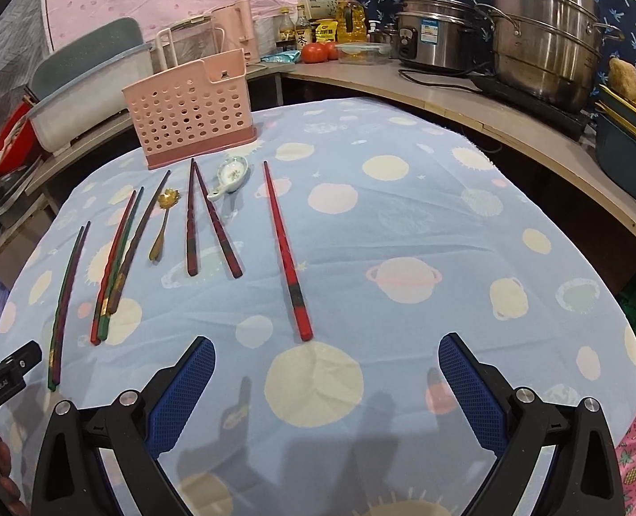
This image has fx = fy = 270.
Input: Give the range difference of point (316, 207) relative to point (258, 408). [cm]
Output: 11.7 cm.
Input: What's the range from the camera to point (402, 42)? [cm]
Output: 60.2 cm.
Input: Report the depth value at point (116, 203). [cm]
Output: 30.7 cm.
Input: Quick sanity check: point (178, 335) more than 39 cm out from the camera?
Output: No.
Input: From where this photo was taken, how far away is point (555, 213)? [cm]
Output: 38.2 cm.
Input: Guess how far point (167, 62) is from the lens. [cm]
Output: 57.4 cm.
